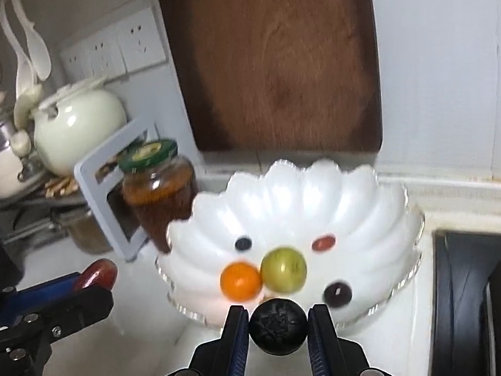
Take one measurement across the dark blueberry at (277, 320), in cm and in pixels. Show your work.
True size ≈ 2.2 cm
Edge pixels: (277, 298), (277, 355)
Size in pixels = 355 − 298 = 57 px
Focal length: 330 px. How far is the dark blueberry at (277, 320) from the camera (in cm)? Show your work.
Distance from the camera = focal length × true size ÷ size in pixels = 330 × 2.2 ÷ 57 = 12.7 cm
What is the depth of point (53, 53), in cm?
47.9
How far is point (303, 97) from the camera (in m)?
0.377
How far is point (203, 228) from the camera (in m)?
0.415
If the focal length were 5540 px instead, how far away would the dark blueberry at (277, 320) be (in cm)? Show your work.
Distance from the camera = focal length × true size ÷ size in pixels = 5540 × 2.2 ÷ 57 = 213.8 cm
